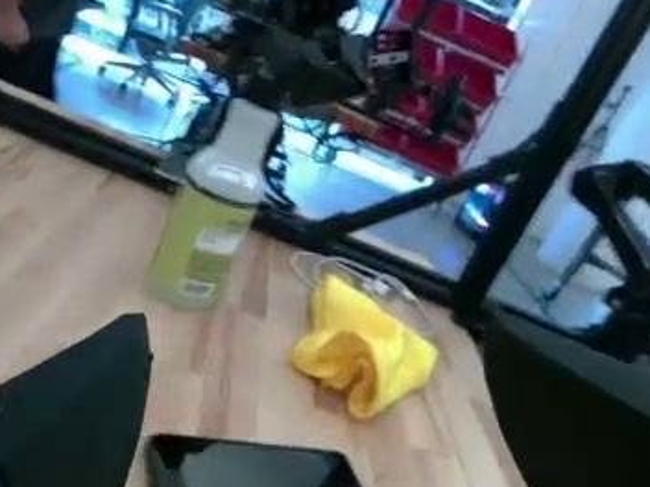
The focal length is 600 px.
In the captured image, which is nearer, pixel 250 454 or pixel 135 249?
pixel 250 454

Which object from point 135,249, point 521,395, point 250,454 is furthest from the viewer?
point 135,249

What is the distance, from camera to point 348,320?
569 millimetres

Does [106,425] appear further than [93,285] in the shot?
No

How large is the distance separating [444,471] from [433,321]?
0.267 meters

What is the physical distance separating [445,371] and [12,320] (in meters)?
0.439

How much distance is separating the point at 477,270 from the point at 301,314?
243mm

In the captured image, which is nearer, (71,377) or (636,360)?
(71,377)

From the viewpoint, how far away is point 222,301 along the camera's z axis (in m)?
0.574

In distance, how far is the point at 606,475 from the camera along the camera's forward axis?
0.255ft

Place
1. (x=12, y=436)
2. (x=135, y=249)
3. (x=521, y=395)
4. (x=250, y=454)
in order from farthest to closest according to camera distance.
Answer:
(x=135, y=249) > (x=250, y=454) > (x=521, y=395) > (x=12, y=436)

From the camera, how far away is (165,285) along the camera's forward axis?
51.7 cm

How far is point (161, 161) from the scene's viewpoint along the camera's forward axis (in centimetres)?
72.7

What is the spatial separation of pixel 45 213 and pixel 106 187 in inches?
4.76

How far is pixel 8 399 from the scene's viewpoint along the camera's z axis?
69mm

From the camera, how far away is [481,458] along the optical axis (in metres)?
0.542

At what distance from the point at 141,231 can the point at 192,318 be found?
14.9cm

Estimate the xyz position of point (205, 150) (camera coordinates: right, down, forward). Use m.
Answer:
(-0.099, -0.077, 0.485)

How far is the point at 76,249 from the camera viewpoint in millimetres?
533

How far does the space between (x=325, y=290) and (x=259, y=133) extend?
0.623ft

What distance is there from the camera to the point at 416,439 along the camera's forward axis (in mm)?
521

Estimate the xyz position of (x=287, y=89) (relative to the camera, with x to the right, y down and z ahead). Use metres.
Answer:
(-0.032, -0.128, 0.495)

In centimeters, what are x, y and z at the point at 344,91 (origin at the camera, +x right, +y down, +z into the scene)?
(1.6, -13.3, 52.5)
